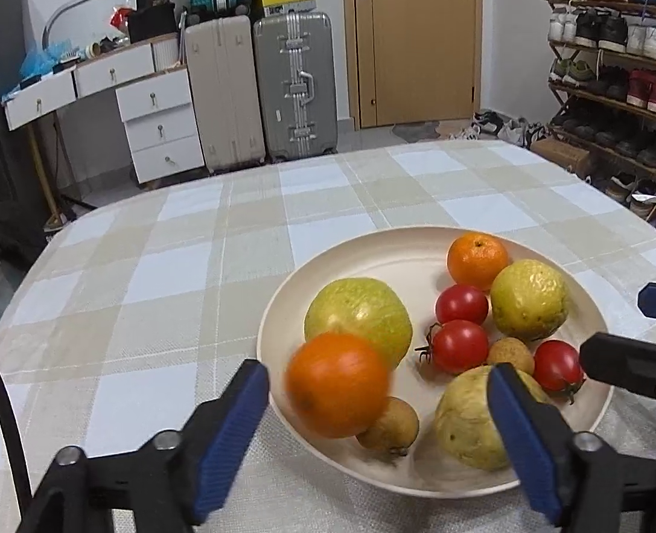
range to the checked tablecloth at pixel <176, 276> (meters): 0.34
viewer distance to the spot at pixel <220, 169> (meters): 1.99
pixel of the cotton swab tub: No cotton swab tub visible
